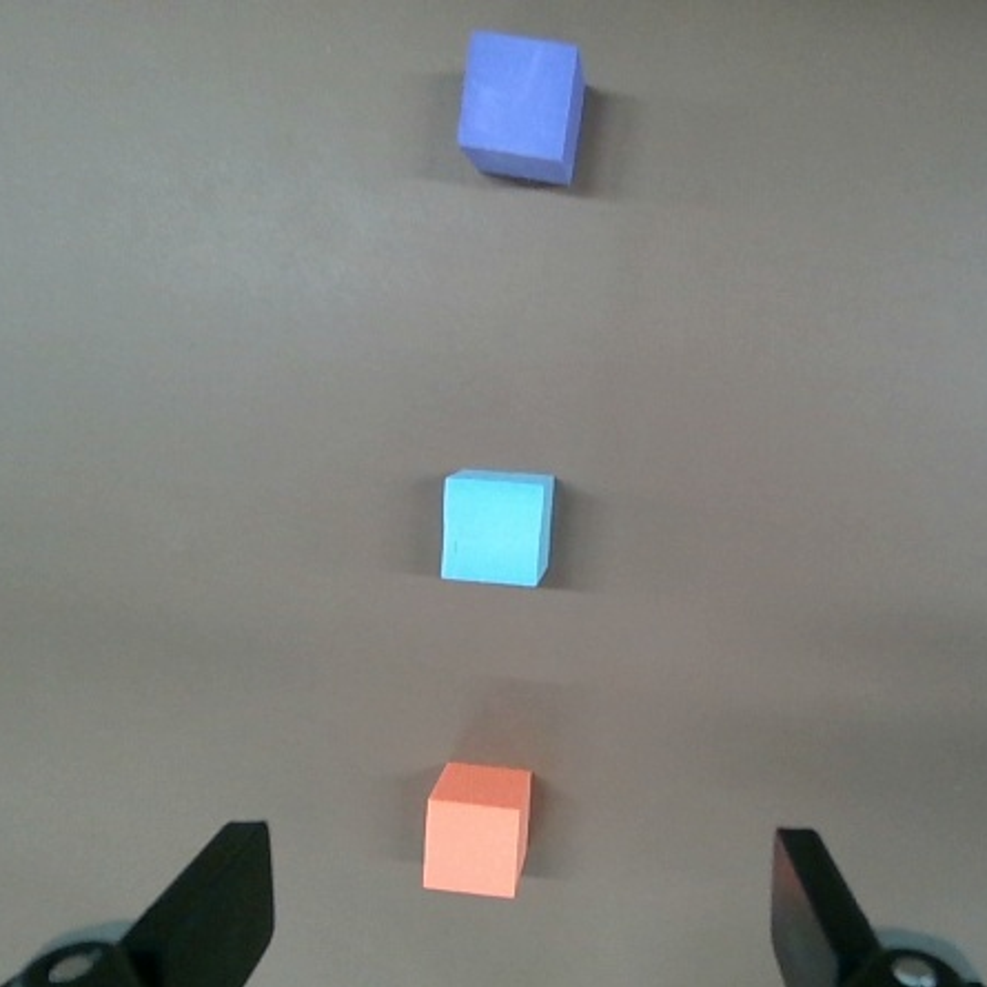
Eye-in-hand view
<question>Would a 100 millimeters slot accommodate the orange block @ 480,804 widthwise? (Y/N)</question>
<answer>Y</answer>
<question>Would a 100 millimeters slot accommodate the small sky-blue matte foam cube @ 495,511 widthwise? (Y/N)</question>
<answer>Y</answer>
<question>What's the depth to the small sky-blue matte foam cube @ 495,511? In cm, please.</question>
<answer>approx. 51.0 centimeters</answer>
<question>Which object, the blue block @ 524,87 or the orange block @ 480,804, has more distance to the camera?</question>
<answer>the orange block</answer>
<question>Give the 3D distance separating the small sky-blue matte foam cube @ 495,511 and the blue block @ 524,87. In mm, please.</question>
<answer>approx. 235 millimeters</answer>
